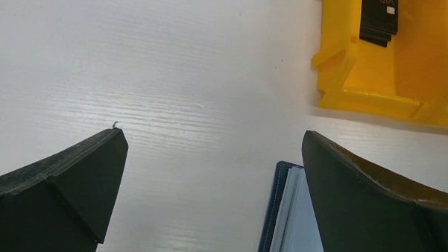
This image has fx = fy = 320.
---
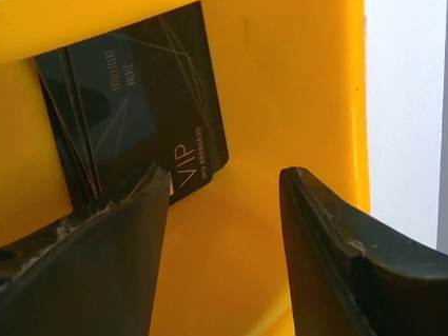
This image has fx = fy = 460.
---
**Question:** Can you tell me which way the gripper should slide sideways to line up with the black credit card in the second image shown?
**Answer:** Left

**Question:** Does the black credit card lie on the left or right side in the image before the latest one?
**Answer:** Right

